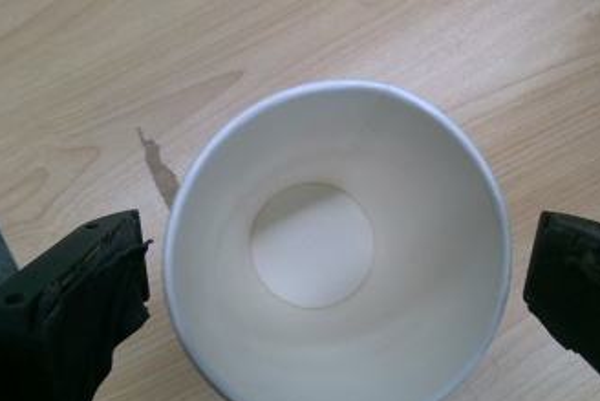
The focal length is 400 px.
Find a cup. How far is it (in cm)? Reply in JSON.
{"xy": [337, 365], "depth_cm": 11.3}
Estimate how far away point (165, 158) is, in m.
0.175
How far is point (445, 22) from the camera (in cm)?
18.0
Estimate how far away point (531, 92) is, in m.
0.179
